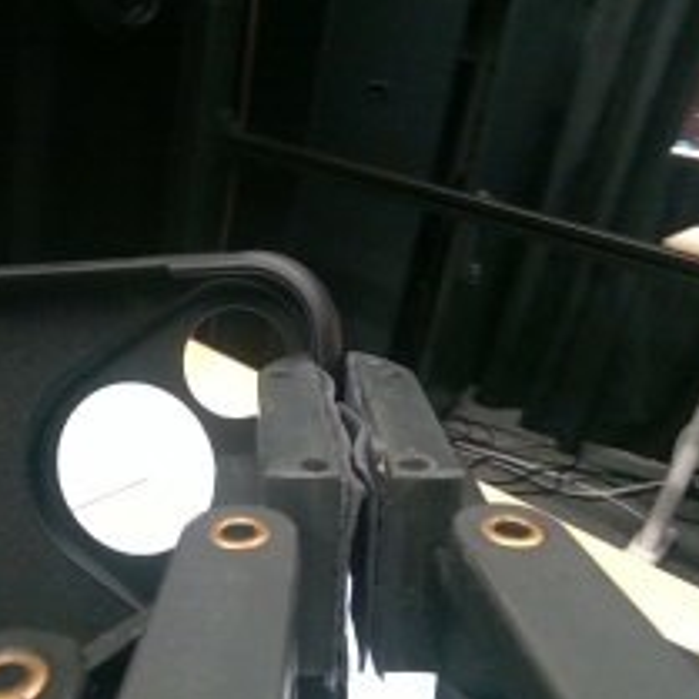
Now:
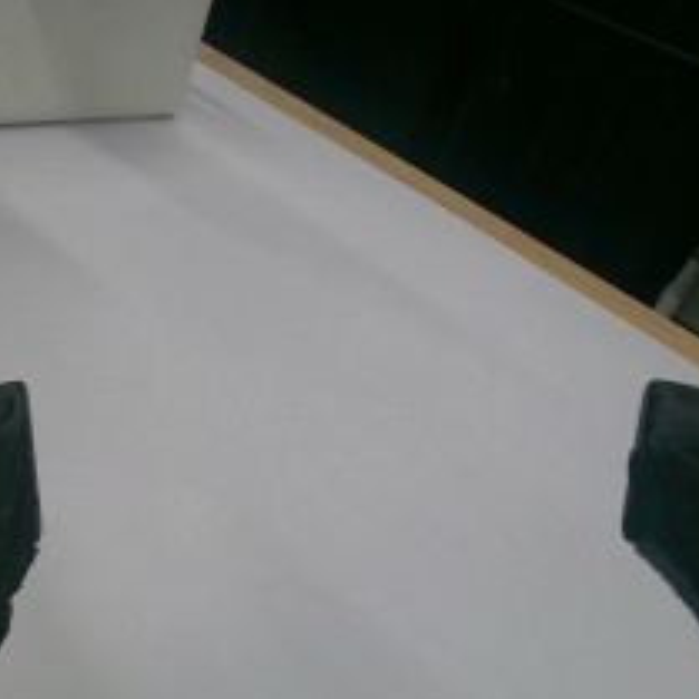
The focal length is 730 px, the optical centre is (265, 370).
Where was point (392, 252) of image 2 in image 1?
hidden
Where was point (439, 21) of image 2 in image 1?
[402, 225]
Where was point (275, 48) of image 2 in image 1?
hidden
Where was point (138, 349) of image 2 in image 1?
out of view
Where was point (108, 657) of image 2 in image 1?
out of view
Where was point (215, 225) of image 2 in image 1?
hidden
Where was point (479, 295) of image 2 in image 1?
hidden
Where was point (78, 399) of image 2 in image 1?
out of view
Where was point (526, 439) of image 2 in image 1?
out of view
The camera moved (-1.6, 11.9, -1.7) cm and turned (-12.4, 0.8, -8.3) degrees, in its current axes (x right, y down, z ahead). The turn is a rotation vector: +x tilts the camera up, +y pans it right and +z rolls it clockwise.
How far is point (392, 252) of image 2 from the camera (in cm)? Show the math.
Same point in image 1: hidden, so can't triangulate
Depth ≈ 40.4 cm
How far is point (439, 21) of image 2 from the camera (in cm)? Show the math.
Same point in image 1: (402, 225)
Lens distortion: small
With the camera's turn undone = (402, 225) rotated by (12.4, -0.8, 8.3) degrees = (433, 75)
Shift in y = 75 − 21 = 54 px
Pixels from centre = 75 − 370 = -295 px
Depth = (focal length × move down − pixels from centre × move ahead) ÷ shift = (730 × 11.9 − (-295) × (-1.7)) ÷ 54 = (8687 − 501.5) ÷ 54 = 8185.5 ÷ 54 = 151.6 cm
